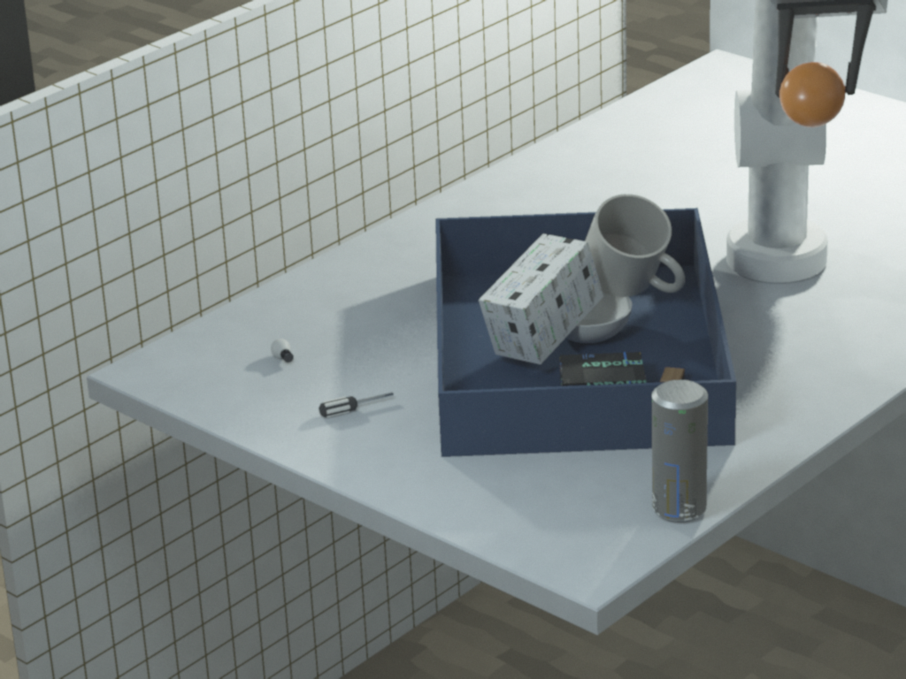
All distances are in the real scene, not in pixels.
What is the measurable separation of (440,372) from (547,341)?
159mm

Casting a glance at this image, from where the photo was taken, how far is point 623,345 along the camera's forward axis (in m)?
2.81

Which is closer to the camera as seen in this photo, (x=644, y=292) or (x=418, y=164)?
(x=644, y=292)

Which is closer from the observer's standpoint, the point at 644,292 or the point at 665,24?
the point at 644,292

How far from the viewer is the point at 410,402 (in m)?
2.72

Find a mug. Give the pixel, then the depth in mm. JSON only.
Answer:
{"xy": [632, 246], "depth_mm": 2866}

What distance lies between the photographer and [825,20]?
339.0 centimetres

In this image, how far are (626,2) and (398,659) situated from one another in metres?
2.52

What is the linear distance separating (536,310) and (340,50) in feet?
2.13

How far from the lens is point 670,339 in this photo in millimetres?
2817

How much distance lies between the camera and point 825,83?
2.50 meters

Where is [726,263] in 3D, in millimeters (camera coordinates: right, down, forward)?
(316, -87, 2974)

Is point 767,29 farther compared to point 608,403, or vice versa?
point 767,29

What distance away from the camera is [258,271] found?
10.581ft

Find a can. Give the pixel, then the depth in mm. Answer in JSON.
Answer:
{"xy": [679, 451], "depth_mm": 2457}

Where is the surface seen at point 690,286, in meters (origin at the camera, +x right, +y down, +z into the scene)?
(0.270, -0.061, 2.924)

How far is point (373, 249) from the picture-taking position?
3041 mm

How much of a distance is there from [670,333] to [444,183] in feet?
2.31

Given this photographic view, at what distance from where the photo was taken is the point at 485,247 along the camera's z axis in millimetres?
2952
